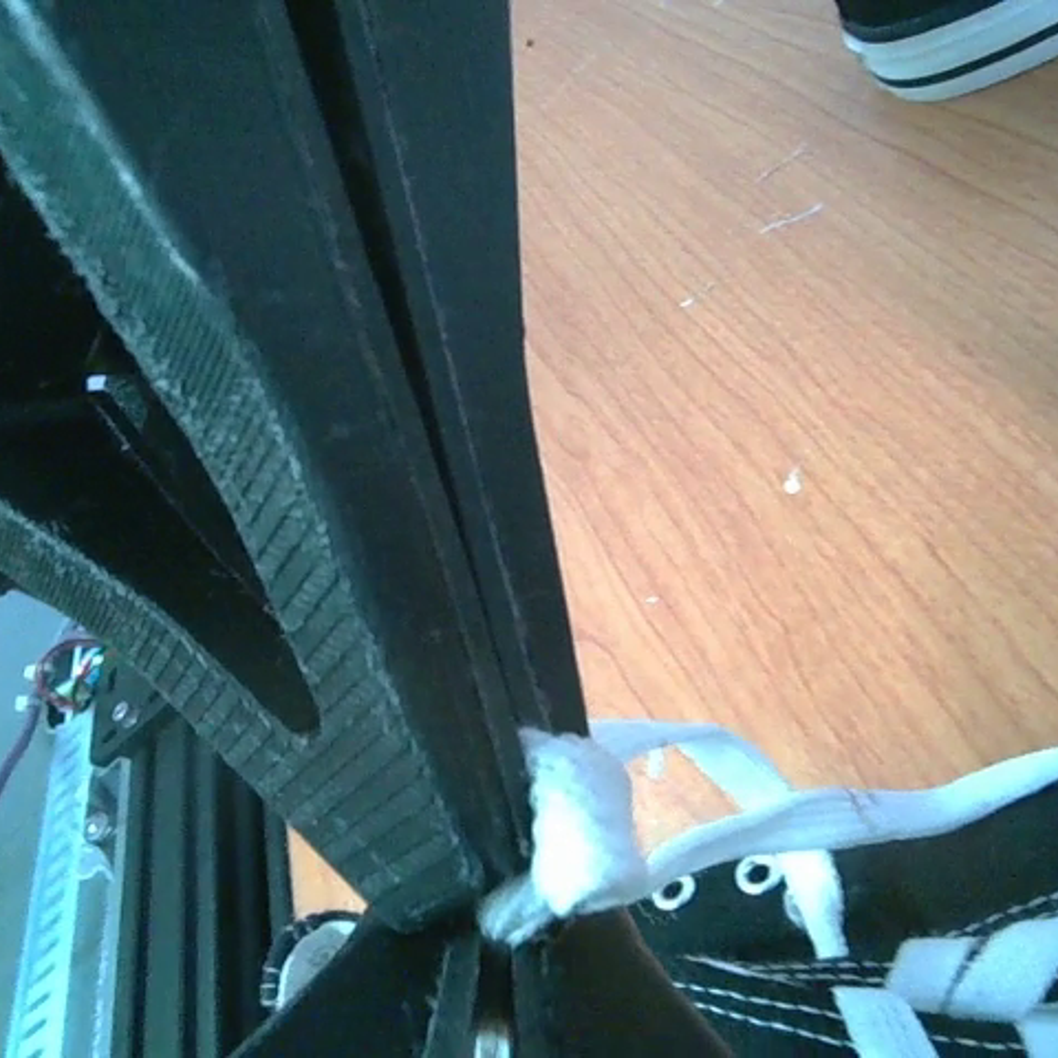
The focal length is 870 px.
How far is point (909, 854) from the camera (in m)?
0.139
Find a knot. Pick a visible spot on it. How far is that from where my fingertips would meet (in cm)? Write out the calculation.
Where the fingertips would meet: pixel (506, 833), depth ≈ 9.5 cm
Knot: pixel (587, 860), depth ≈ 6.0 cm
Forward = object depth - fingertip depth = 6.0 - 9.5 = -3.5 cm
Right of the fingertips ≈ 0.5 cm
Down from the fingertips ≈ -1.1 cm
Total distance = √(forward² + right² + down²) = √((-3.5)² + 0.5² + (-1.1)²) = 3.7 cm
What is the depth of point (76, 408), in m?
0.084
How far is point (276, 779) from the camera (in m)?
0.064
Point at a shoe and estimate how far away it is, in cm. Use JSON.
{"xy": [929, 49], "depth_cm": 25.1}
